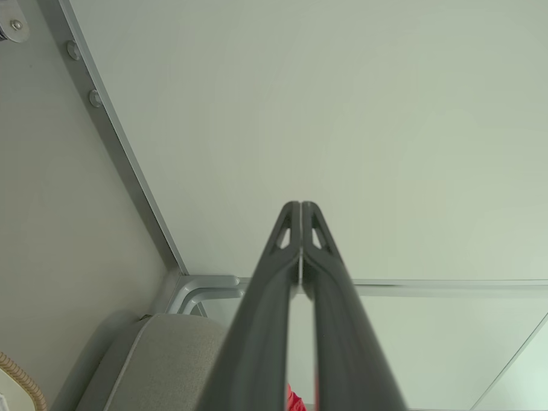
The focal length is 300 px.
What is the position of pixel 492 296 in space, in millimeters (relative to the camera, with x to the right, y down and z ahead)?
(637, 267, 814)

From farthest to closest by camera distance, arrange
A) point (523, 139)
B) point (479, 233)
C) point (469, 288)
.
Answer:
point (469, 288) → point (479, 233) → point (523, 139)

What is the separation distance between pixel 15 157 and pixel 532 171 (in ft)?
3.196

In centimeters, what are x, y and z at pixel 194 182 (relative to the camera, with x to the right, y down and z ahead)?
(-19.1, -5.7, 71.9)

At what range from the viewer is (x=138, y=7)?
492mm

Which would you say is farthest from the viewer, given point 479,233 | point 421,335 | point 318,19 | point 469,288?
point 421,335

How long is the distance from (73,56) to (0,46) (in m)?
0.152

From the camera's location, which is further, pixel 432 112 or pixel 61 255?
pixel 61 255

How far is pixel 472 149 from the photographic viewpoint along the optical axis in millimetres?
556

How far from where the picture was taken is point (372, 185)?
2.140 ft

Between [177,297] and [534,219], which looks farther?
[177,297]

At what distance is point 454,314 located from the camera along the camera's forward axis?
884mm

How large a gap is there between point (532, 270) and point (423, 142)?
53.2cm

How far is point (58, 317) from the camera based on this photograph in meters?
0.591

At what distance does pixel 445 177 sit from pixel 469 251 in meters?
0.258

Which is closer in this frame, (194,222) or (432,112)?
(432,112)

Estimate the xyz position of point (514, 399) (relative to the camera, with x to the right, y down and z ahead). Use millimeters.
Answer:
(1067, 870, 1220)

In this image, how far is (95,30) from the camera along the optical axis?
0.525 metres

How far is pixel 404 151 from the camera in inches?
23.00

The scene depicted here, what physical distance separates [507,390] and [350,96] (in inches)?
57.03

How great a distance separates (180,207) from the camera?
780 mm

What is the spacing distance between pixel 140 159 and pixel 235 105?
0.277 m

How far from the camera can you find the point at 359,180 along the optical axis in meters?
0.650
